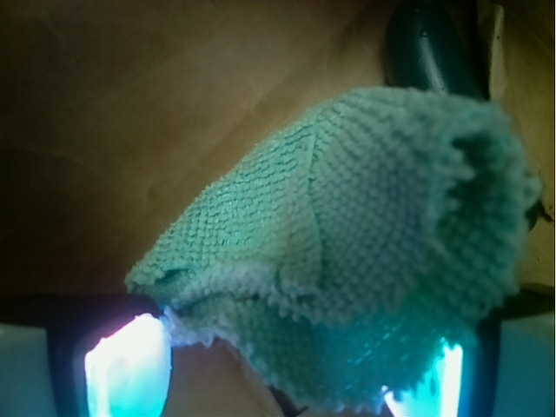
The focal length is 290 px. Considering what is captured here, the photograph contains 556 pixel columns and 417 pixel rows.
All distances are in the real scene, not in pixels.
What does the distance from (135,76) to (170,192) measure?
0.107 feet

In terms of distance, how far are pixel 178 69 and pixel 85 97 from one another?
0.077 feet

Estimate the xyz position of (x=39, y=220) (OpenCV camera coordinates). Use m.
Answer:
(-0.058, 0.002, 0.070)

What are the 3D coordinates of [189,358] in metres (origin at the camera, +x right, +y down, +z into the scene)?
(-0.022, 0.044, 0.085)

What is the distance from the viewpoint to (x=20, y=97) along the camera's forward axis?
5.4cm

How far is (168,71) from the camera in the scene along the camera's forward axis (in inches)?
2.80

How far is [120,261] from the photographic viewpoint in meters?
0.09

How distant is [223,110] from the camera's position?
83mm

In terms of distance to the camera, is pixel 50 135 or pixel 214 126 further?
pixel 214 126

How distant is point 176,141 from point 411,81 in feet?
0.22

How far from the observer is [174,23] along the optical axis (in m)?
0.07

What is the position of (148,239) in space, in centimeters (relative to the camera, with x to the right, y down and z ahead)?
(-3.5, 0.8, 8.7)

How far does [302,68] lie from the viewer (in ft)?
0.29

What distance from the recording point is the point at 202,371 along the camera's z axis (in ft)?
0.28

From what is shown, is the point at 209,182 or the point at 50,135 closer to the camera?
the point at 50,135

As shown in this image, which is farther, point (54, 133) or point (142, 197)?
point (142, 197)

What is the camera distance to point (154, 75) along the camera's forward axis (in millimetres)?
70

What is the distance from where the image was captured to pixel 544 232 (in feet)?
0.27

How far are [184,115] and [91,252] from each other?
0.158 feet

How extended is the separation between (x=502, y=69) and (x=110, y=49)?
0.10 m

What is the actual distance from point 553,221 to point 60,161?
0.475ft
